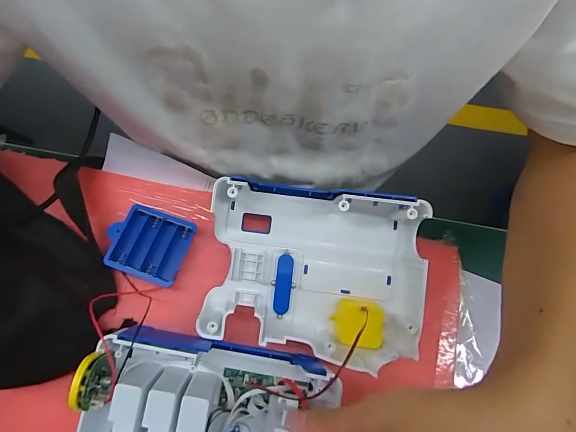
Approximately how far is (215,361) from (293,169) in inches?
7.79

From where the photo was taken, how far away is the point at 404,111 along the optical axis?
0.289m

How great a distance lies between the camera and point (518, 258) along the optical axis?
0.241 meters

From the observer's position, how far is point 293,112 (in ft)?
0.951

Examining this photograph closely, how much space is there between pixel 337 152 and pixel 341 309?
0.482ft

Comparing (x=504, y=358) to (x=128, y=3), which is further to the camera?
(x=504, y=358)

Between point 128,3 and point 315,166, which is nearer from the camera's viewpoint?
point 128,3

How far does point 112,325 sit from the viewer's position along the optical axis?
0.305 metres

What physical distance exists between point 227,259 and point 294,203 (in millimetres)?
85

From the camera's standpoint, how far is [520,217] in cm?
26.5

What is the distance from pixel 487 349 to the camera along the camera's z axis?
1.119 feet

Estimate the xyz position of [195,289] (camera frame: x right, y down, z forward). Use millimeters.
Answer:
(-89, 69, 326)

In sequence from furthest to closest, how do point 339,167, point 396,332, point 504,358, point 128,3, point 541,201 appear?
point 339,167 → point 396,332 → point 541,201 → point 504,358 → point 128,3

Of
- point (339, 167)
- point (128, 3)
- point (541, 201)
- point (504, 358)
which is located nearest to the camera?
point (128, 3)

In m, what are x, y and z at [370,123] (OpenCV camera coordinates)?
(0.071, -0.081, 0.306)

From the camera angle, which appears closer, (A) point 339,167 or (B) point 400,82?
(B) point 400,82

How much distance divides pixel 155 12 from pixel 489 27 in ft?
0.631

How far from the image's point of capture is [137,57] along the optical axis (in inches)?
8.62

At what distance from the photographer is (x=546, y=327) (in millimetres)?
193

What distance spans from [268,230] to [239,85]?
140mm

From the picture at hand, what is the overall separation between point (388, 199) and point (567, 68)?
135 millimetres

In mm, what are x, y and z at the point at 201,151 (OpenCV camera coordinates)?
(-86, -64, 328)

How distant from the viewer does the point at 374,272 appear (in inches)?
13.07
